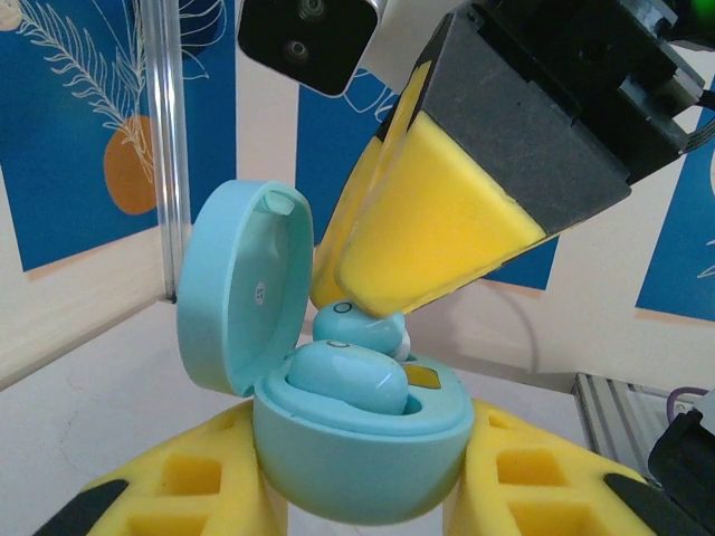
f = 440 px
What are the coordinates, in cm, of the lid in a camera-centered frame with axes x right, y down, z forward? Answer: [-2.6, 0.7, 9.8]
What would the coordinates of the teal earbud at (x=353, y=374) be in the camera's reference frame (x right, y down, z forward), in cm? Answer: [-0.1, 1.8, 7.3]
